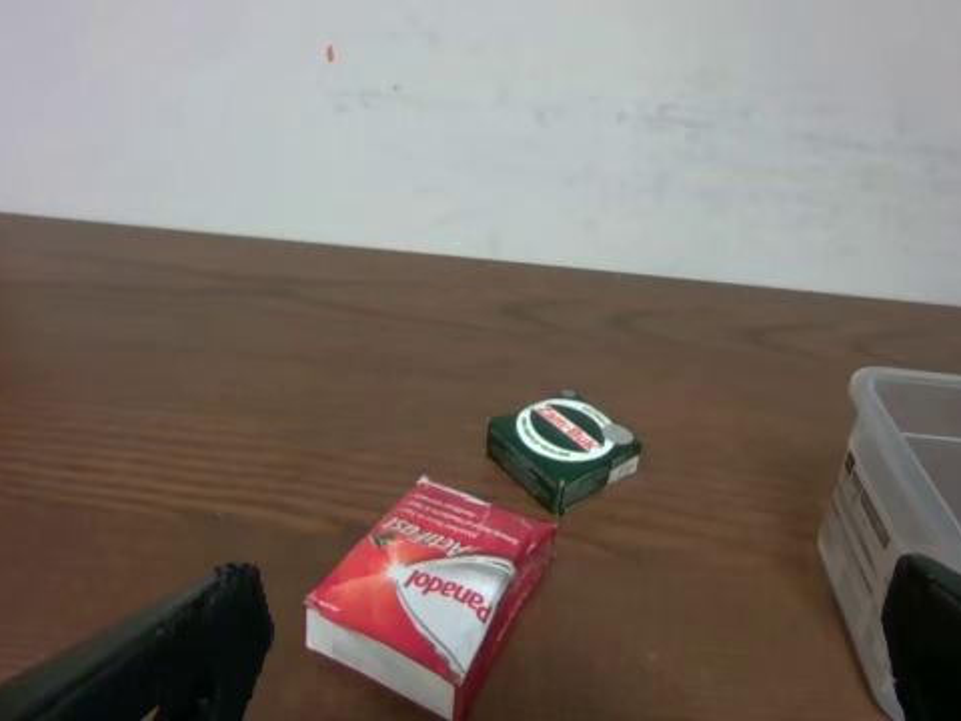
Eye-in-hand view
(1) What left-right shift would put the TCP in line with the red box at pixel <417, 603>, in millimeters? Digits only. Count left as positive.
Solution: 54
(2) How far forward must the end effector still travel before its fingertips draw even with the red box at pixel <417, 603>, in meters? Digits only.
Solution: 0.110
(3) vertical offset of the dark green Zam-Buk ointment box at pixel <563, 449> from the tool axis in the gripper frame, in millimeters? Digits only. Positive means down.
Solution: 122
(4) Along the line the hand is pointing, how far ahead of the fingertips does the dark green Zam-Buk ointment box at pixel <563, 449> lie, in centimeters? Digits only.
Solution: 22.1
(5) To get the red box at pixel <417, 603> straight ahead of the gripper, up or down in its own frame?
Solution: down
